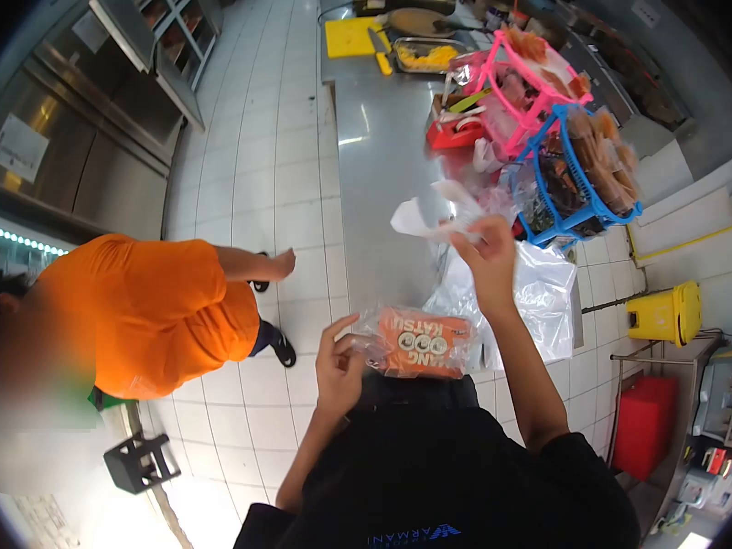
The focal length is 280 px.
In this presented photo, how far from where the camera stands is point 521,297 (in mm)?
652

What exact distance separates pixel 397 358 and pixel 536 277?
0.466 meters

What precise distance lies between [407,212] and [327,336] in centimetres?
23.6

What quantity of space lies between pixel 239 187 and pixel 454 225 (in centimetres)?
174.4

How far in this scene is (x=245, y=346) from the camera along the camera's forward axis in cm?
75.4

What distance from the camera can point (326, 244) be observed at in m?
1.626

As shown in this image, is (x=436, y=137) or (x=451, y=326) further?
(x=436, y=137)

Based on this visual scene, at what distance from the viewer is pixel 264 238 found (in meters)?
1.642

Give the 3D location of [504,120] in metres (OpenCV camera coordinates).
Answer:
(0.429, -0.483, 0.701)

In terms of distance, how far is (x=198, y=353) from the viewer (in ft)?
1.763

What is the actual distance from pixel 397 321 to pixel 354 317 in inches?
6.05

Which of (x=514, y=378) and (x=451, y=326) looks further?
(x=451, y=326)

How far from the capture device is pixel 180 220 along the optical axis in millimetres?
1659

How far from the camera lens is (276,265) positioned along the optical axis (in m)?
0.701

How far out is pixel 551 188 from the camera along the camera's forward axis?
20.86 inches

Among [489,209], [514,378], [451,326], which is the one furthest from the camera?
[489,209]

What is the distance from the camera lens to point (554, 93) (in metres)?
0.422

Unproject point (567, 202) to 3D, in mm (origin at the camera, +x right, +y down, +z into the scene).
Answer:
(465, -171, 513)

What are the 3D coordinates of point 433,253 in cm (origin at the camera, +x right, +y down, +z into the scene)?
(16.8, -5.3, 68.5)

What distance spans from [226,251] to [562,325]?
865mm

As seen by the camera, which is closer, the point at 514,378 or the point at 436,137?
the point at 514,378

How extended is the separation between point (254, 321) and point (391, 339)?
1.594 ft

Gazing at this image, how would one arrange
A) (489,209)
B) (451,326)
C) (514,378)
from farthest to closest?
1. (489,209)
2. (451,326)
3. (514,378)
